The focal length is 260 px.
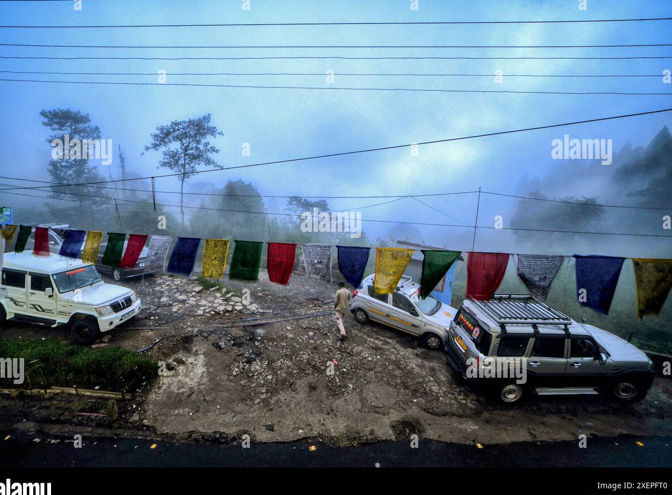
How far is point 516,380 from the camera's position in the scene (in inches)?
224

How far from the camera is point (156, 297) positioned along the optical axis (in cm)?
1025

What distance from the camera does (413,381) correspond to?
21.4ft

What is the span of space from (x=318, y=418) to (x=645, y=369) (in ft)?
23.2

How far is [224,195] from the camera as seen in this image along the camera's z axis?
29.0m

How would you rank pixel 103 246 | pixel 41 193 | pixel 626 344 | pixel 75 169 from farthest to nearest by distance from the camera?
1. pixel 41 193
2. pixel 75 169
3. pixel 103 246
4. pixel 626 344

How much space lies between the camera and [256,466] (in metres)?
4.22

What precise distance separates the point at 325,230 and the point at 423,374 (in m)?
32.2

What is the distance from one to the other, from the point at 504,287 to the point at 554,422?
59.4 ft

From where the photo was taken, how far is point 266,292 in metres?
12.0

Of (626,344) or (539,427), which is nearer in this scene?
(539,427)

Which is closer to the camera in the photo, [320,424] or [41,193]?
[320,424]

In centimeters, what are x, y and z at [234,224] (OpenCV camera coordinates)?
(-1174, -259, 3003)

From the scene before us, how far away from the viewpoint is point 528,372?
5.69m

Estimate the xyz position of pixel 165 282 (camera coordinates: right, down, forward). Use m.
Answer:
(-7.85, 1.60, 11.83)

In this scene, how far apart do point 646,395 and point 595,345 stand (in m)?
2.43

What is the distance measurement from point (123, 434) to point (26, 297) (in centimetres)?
562

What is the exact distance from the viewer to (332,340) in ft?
26.3

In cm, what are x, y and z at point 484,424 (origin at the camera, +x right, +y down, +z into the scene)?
(305, 365, 541)

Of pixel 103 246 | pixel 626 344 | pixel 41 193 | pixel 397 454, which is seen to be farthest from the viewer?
pixel 41 193

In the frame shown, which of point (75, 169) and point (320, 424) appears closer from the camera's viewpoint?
point (320, 424)

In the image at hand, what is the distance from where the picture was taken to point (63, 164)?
31.8 meters

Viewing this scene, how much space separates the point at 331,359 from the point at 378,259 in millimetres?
3039
